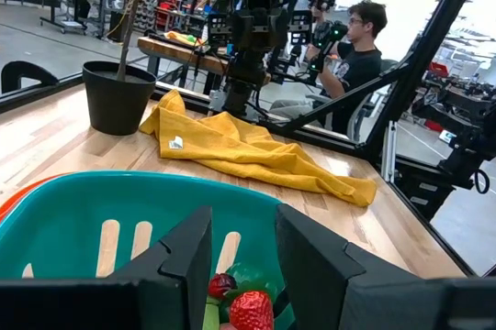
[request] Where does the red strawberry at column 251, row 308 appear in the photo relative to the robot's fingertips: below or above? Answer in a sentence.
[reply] In the photo, the red strawberry at column 251, row 308 is below the robot's fingertips.
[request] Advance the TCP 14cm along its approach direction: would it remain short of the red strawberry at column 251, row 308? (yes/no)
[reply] no
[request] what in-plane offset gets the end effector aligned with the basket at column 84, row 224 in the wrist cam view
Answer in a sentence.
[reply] In its own frame, the gripper should go toward the basket at column 84, row 224 by 11.8cm left and 6.5cm down.
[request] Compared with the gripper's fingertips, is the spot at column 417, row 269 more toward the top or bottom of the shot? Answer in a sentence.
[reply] The spot at column 417, row 269 is closer to the bottom edge than the gripper's fingertips.
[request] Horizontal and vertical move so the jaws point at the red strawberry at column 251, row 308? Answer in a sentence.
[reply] Relative to where the gripper currently aims, the red strawberry at column 251, row 308 lies 1.0cm right and 10.5cm down.
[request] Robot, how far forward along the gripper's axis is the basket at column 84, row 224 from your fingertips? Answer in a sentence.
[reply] The approach depth from the fingertips to the basket at column 84, row 224 is about 10.5cm.
